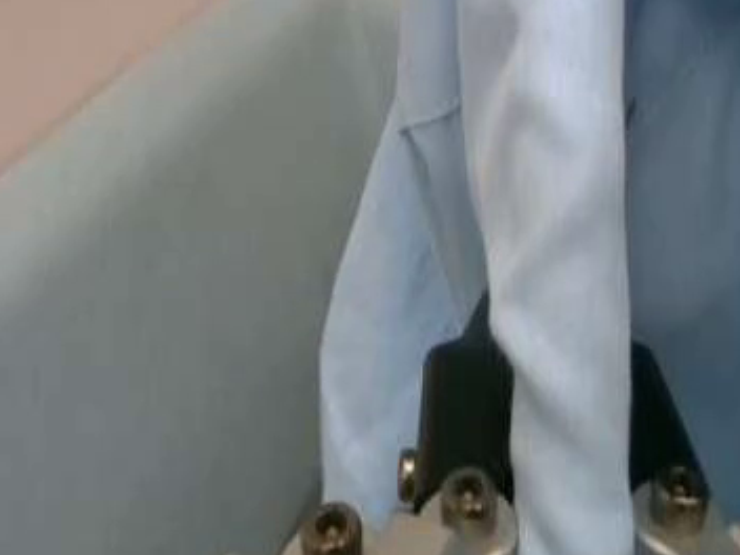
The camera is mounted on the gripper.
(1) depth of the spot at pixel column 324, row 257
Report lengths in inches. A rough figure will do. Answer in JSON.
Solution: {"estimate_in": 33}
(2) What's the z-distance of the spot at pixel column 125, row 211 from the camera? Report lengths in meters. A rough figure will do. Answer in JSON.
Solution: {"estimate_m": 0.62}
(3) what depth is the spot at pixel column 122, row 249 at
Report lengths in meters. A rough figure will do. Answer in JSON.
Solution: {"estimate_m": 0.62}
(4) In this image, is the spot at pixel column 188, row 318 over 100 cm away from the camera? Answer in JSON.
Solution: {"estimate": false}
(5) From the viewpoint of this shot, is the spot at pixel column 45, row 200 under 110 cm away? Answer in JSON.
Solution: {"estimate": true}
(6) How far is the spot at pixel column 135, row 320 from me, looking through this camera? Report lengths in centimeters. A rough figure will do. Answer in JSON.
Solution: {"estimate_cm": 63}
